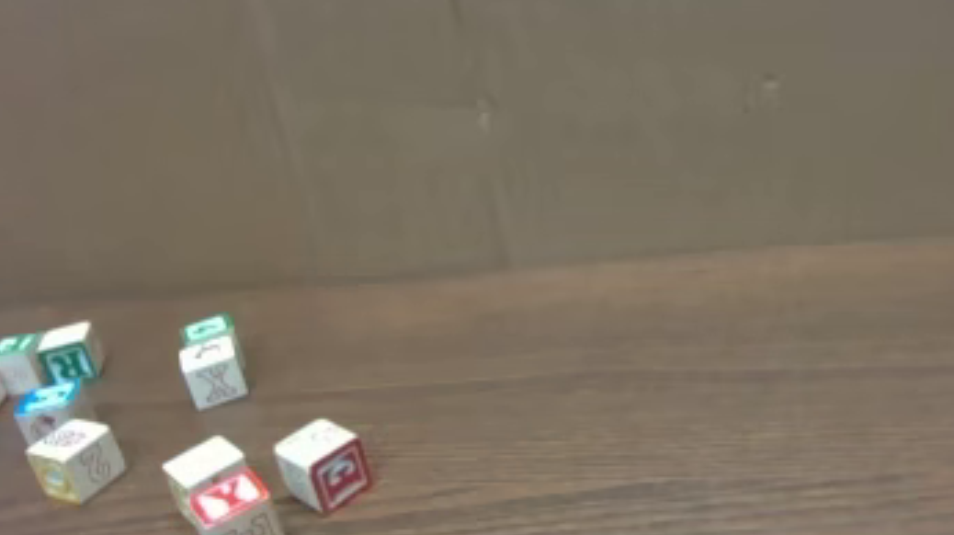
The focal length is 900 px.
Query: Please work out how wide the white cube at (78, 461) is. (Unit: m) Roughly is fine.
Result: Around 0.04 m.
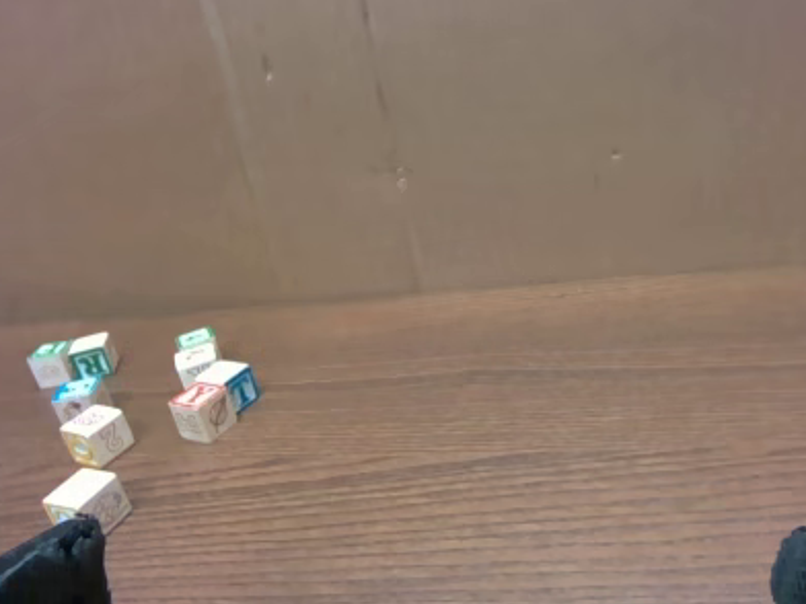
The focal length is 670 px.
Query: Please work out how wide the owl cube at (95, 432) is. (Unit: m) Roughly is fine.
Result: Around 0.04 m.
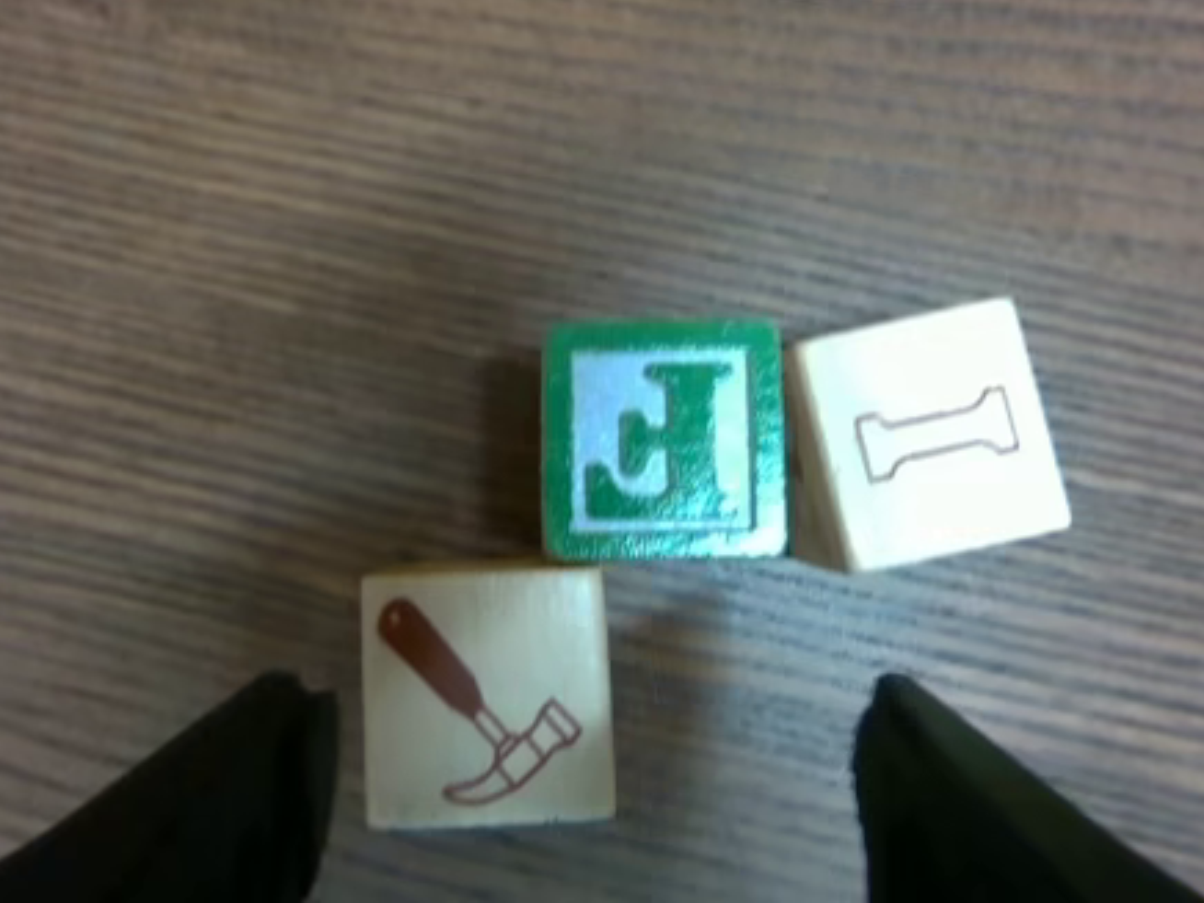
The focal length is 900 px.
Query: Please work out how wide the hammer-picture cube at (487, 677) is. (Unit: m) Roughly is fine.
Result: Around 0.03 m.
